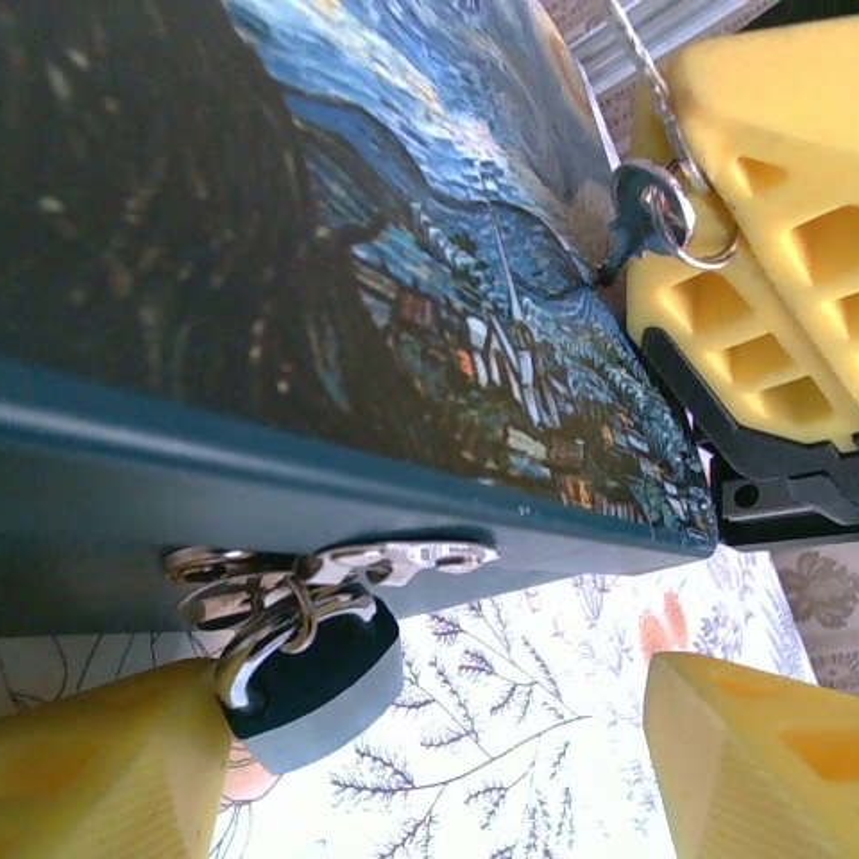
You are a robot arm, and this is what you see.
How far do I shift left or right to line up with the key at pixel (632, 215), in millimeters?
right: 27 millimeters
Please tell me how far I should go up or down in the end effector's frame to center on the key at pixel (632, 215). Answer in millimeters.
up: 56 millimeters
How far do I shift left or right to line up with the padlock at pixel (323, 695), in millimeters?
left: 14 millimeters
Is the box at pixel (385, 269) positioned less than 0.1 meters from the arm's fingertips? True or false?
true
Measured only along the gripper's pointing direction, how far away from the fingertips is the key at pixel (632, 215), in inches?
1.3 inches
